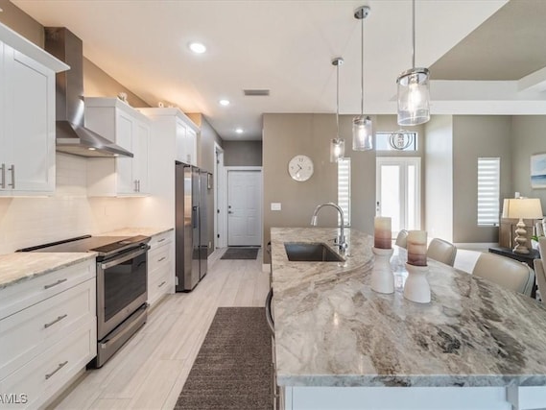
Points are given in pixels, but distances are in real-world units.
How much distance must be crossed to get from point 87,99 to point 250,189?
447cm

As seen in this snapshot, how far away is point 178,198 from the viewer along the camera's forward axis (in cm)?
348

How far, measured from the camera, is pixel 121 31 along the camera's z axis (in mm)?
2230

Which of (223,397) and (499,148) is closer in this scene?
(223,397)

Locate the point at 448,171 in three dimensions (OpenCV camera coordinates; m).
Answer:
(4.34, -0.83, 6.29)

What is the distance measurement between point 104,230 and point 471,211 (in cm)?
758

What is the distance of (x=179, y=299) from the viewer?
3319 mm

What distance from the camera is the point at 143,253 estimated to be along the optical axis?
2551 mm

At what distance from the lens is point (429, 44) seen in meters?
2.47

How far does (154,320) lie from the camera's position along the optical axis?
274 centimetres

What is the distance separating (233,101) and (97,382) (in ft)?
12.0

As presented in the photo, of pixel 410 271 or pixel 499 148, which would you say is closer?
pixel 410 271

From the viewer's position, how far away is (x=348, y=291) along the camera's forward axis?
3.76ft

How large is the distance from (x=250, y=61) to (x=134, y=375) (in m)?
3.11

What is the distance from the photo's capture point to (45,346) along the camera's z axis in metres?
1.47

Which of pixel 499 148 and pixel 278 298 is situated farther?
pixel 499 148

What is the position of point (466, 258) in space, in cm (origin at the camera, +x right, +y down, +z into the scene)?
(403, 112, 530)

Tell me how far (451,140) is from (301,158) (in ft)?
13.9

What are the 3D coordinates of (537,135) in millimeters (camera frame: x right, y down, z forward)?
(5802, -1516, 5615)

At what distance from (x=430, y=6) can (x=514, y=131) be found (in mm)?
6174

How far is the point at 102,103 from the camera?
8.52 ft

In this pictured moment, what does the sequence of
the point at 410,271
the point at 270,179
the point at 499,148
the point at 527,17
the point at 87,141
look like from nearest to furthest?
the point at 410,271 < the point at 87,141 < the point at 527,17 < the point at 270,179 < the point at 499,148

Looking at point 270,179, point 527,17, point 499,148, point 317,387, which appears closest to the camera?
point 317,387
